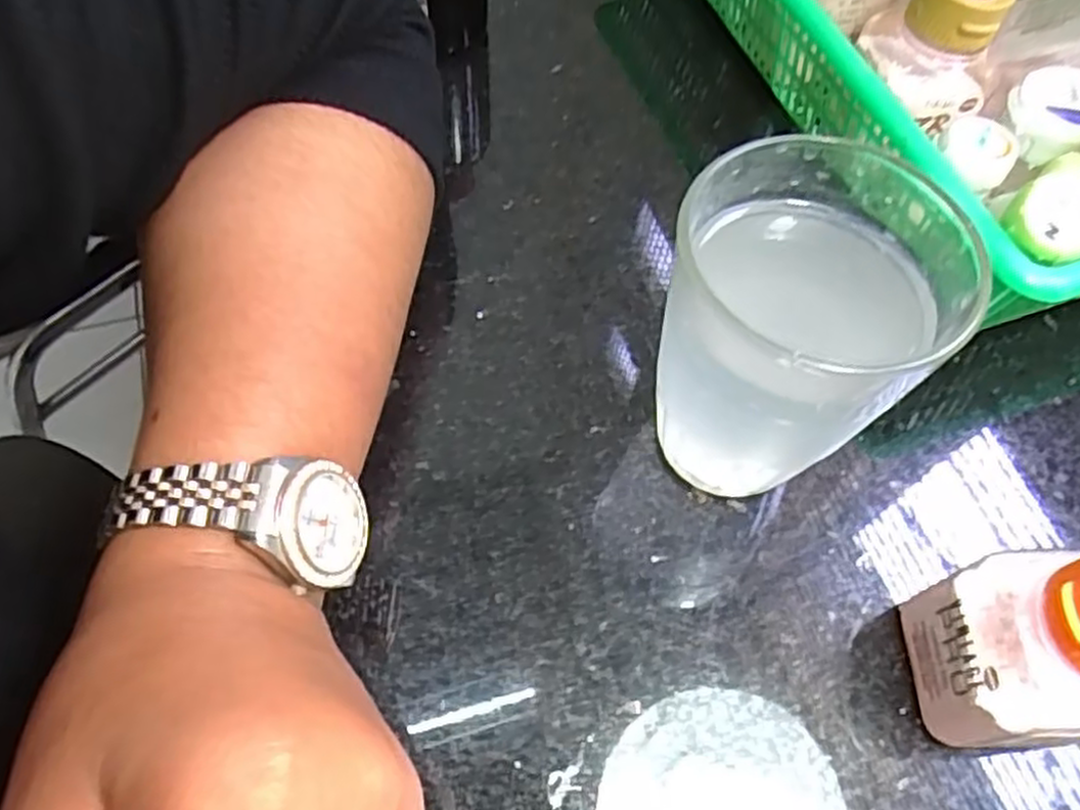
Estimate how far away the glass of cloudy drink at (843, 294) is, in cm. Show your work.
Opposite edges: (775, 135), (775, 487)
Physical span ≈ 9.6 cm
Apparent span = 487 - 135 = 352 px
Focal length ≈ 760 px
Depth = focal length · physical span / apparent span = 760 · 9.6 / 352 = 20.7 cm
